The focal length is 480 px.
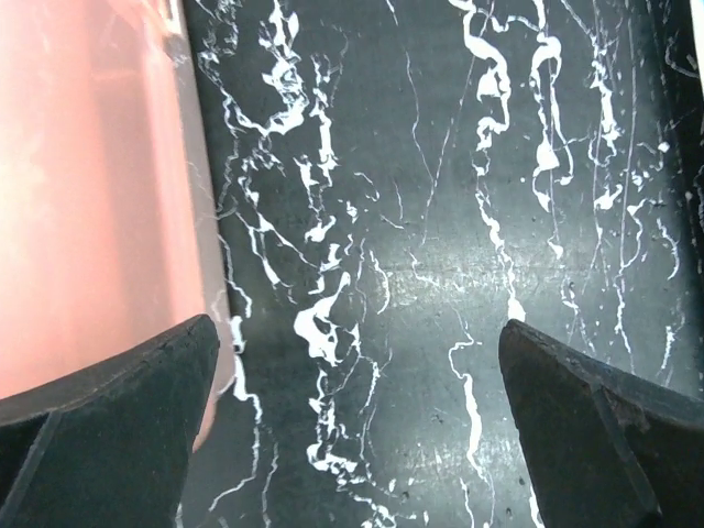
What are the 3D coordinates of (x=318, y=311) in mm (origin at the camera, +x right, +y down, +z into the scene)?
(-21, 30, 300)

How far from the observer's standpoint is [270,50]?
319 millimetres

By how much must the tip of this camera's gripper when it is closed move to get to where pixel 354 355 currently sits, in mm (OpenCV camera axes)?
(0, 38, 148)

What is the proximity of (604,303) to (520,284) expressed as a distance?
0.180 ft

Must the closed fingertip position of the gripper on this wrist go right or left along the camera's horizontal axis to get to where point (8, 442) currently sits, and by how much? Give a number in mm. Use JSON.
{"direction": "left", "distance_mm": 47}

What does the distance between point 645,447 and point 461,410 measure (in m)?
0.23

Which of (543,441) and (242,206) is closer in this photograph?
(543,441)

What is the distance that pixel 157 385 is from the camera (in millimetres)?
108

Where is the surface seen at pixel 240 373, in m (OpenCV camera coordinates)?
(-0.069, 0.068, 0.297)

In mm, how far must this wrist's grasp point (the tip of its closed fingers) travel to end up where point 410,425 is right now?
167

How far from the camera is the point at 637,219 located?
302mm

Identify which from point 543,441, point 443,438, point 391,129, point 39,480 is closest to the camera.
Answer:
point 39,480

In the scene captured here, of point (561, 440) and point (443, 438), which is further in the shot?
point (443, 438)

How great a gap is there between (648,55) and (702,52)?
35 mm

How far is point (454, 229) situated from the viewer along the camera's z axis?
304 mm

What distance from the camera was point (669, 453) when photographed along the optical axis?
6.6cm

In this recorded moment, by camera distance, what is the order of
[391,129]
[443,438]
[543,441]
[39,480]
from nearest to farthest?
[39,480] → [543,441] → [443,438] → [391,129]

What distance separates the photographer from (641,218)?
30.3cm

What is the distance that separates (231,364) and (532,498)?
0.666ft

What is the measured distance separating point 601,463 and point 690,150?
307mm

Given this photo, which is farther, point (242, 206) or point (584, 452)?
point (242, 206)

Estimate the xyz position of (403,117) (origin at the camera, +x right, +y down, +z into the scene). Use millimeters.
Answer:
(34, -97, 313)

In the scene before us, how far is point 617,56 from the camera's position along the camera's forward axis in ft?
1.03

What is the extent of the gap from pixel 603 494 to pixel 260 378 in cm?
23.8

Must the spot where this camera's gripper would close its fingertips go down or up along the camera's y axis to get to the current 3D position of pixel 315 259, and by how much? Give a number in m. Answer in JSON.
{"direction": "up", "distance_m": 0.022}

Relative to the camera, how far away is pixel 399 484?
0.944 ft

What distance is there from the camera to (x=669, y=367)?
29.2 centimetres
